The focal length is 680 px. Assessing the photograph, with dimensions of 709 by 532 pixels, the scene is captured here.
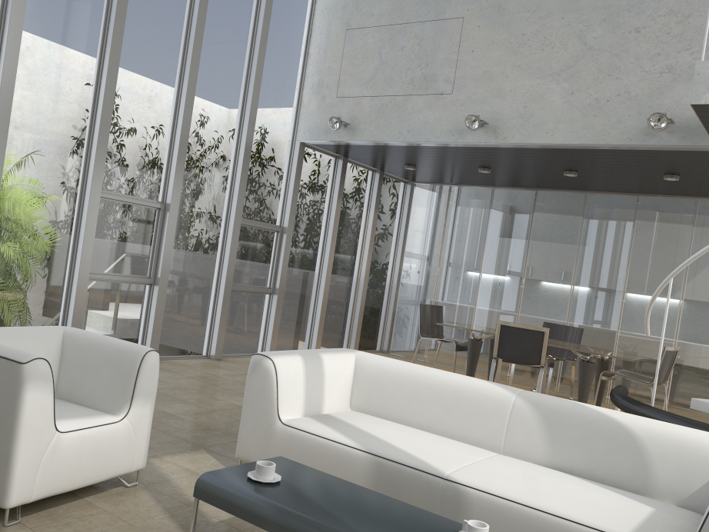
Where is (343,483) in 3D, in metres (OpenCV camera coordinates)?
(-0.04, 0.87, 2.72)

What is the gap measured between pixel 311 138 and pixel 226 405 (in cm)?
390

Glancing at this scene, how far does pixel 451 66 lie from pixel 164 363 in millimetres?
4307

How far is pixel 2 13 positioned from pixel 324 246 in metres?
4.77

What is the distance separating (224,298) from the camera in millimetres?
7643

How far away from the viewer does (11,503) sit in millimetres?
2720

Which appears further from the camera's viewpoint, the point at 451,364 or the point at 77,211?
the point at 451,364

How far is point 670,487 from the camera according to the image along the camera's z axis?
318 cm

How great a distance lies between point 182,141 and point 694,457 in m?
5.44

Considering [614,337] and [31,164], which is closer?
[31,164]

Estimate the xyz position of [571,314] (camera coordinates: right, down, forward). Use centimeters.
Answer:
(288, 64, 909)

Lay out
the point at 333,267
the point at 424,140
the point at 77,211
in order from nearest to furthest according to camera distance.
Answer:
1. the point at 77,211
2. the point at 424,140
3. the point at 333,267

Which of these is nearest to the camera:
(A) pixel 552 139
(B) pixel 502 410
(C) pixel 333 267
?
(B) pixel 502 410

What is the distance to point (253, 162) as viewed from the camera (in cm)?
792

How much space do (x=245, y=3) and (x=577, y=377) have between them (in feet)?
20.2

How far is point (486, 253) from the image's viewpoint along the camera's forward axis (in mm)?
9856

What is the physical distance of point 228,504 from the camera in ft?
8.06

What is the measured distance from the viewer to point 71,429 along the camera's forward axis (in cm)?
298

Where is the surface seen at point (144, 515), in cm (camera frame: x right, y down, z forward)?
(-95, 113, 307)

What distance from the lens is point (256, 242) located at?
8.11 meters

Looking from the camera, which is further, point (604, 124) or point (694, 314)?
point (694, 314)

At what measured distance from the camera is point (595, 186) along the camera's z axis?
858cm

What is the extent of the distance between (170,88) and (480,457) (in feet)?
16.5
